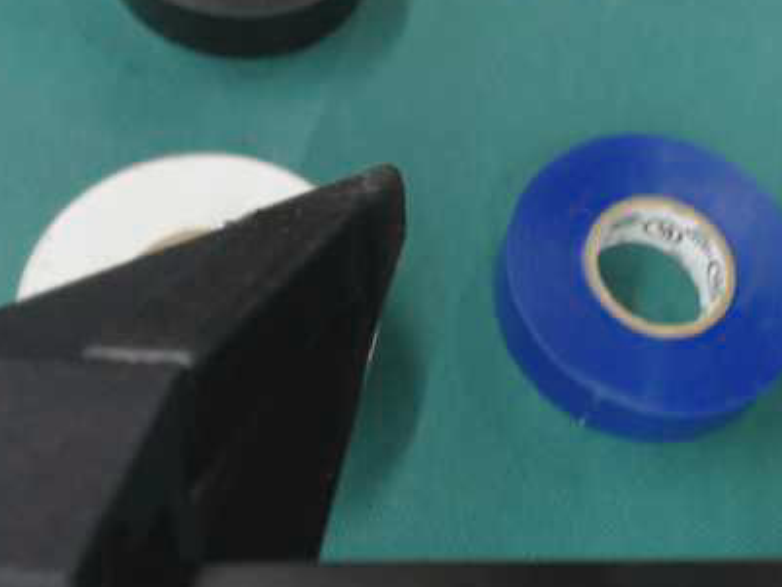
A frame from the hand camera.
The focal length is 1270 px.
### Measure the width of the blue tape at 547,287 from the image. Use centimetres. A rough figure will do. Tell me briefly.
Somewhere near 8 centimeters.

